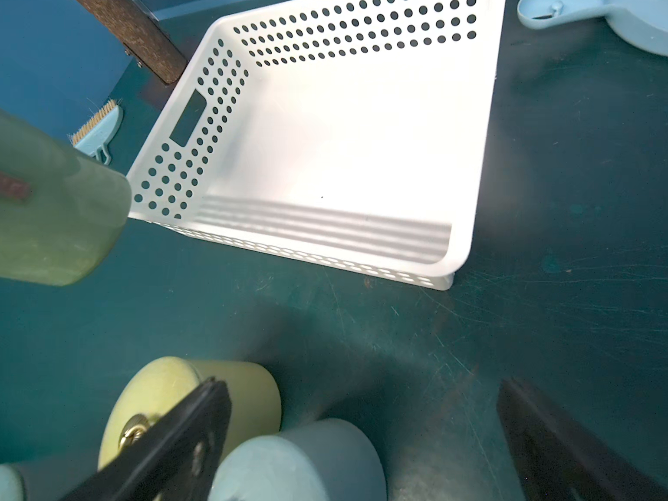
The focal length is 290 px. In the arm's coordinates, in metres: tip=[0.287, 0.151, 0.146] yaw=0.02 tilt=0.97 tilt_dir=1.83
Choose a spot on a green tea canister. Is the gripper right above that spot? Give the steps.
Green tea canister: pixel (31, 213)
Going straight down, the gripper lands at: (429, 399)
Gap right in the image: about -0.171 m
Gap up in the image: about 0.079 m
Image right, in the arm's axes = (cos(yaw), sin(yaw)) = (cos(0.02), sin(0.02)) = (1.000, 0.020)
Image up, in the arm's axes = (-sin(yaw), cos(yaw)) = (-0.020, 1.000)
Move = gap right * image right + gap up * image up = -0.171 * (1.000, 0.020) + 0.079 * (-0.020, 1.000) = (-0.173, 0.076) m
Target = tip + move = (0.287, 0.151) + (-0.173, 0.076) = (0.114, 0.227) m
Length of the move = sqrt((-0.173)^2 + 0.076^2) = 0.189 m
Lined up (within 0.02 m)? 0.189 >= 0.02, so no
